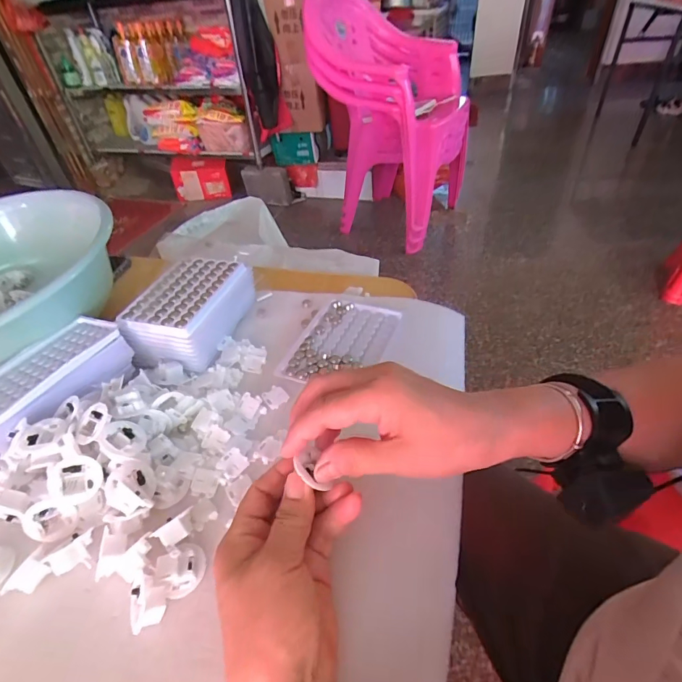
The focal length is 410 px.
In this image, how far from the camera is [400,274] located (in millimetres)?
1812

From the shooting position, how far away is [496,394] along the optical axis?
10.84 inches

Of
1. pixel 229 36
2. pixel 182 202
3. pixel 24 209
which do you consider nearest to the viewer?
pixel 24 209

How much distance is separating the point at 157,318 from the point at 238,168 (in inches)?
96.30

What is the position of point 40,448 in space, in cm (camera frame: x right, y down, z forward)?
(-22.9, 8.2, 31.1)

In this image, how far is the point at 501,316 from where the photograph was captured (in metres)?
1.60

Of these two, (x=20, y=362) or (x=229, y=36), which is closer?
(x=20, y=362)

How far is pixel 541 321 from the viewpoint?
1.55m

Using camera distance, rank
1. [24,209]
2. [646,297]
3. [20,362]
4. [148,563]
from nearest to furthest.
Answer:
[148,563] → [20,362] → [24,209] → [646,297]

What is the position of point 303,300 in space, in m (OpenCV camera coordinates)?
(-0.044, -0.048, 0.481)

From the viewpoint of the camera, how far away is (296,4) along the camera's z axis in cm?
211.7

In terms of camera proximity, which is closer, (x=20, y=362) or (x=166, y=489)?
(x=166, y=489)

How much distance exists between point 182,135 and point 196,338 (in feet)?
8.24

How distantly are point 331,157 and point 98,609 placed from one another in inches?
100.70

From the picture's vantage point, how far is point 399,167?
7.183ft

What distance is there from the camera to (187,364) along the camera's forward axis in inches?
15.84

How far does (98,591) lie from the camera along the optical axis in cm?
26.9

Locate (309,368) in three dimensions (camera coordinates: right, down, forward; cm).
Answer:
(-3.0, 2.7, 39.2)

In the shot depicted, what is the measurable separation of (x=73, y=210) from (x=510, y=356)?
126.9 centimetres

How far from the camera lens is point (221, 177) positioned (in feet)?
8.62

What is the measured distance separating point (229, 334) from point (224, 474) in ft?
0.54

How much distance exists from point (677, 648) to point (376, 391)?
20.4 centimetres

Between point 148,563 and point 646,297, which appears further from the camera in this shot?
point 646,297
